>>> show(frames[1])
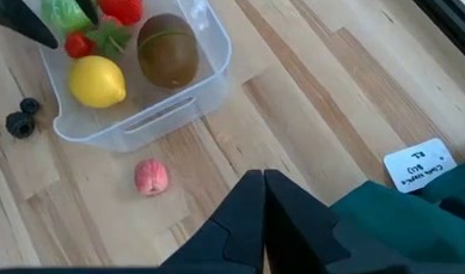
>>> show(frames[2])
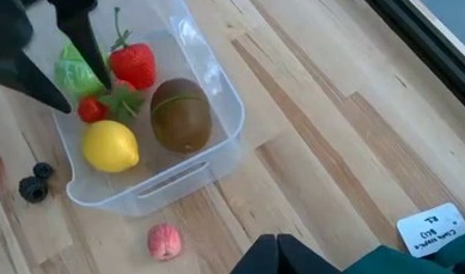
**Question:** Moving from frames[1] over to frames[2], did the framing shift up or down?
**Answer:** up

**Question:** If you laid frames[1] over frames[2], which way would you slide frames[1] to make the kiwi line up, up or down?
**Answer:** down

